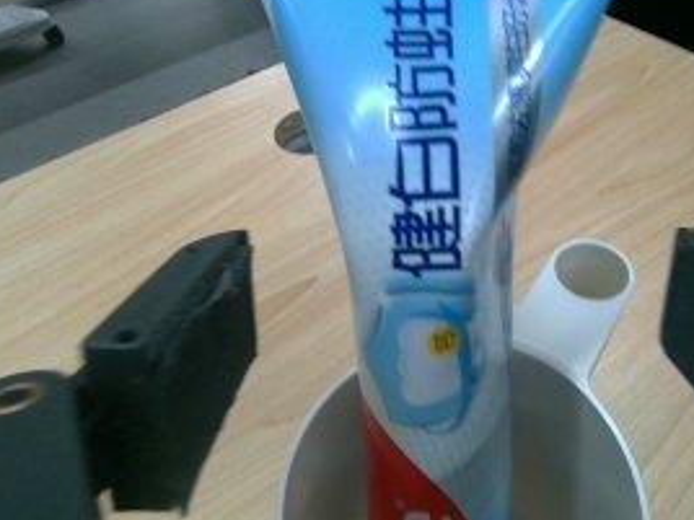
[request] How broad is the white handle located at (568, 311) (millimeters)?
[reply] 21 millimeters.
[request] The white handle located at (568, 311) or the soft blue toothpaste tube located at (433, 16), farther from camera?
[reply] The white handle.
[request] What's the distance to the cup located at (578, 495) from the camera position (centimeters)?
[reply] 14.1 centimeters.
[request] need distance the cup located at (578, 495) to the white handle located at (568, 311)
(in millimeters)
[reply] 47 millimeters.
